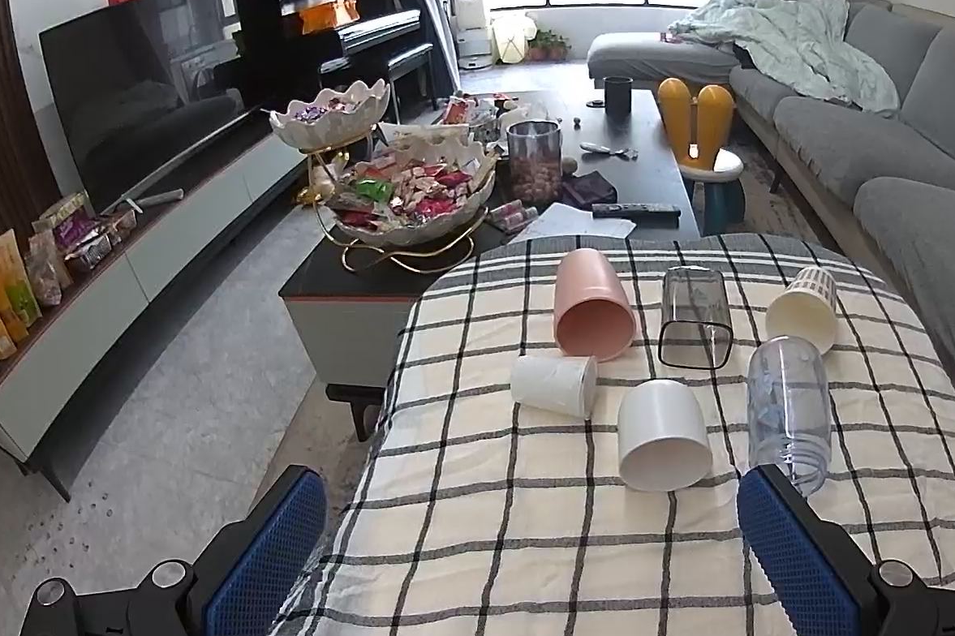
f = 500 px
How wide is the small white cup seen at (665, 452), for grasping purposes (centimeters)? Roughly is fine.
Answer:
6 centimeters
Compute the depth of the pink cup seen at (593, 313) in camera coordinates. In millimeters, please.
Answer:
461 millimeters
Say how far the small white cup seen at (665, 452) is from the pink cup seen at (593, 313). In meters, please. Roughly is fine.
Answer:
0.17 meters
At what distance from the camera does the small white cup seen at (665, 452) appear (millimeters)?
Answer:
324 millimeters
